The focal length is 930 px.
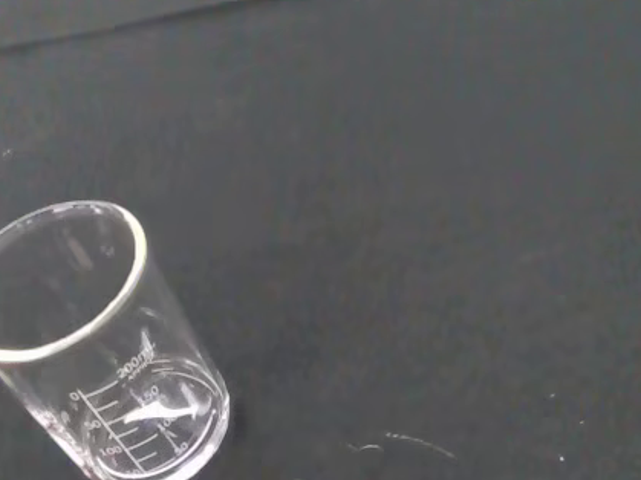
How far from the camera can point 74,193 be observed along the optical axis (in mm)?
482

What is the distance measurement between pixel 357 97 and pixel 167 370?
0.21m

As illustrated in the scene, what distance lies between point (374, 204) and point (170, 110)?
0.475 feet

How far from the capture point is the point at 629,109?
1.397 ft

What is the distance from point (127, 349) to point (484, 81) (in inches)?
9.54

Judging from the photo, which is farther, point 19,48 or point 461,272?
point 19,48

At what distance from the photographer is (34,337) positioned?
0.34 meters

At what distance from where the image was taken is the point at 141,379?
1.024ft

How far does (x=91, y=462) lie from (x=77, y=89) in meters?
0.27

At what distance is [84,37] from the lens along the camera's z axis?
0.58 metres

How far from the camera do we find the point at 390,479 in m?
0.33

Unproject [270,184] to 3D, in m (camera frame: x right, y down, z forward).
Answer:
(-0.024, -0.027, 0.451)

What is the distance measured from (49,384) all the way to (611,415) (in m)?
0.19

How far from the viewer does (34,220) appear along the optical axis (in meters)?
0.33

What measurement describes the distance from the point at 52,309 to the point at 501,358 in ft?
0.55

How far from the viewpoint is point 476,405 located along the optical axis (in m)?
0.34

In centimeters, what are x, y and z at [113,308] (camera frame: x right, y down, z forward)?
(-6.4, 2.1, 29.0)

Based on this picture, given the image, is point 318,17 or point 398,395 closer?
point 398,395

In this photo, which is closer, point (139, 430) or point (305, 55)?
point (139, 430)

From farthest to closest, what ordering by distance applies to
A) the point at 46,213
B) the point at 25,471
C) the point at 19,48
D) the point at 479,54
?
1. the point at 19,48
2. the point at 479,54
3. the point at 25,471
4. the point at 46,213

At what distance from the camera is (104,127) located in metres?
0.51

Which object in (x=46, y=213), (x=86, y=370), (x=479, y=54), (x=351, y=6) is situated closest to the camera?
(x=86, y=370)

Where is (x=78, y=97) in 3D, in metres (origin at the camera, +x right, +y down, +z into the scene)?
(-0.138, -0.082, 0.537)
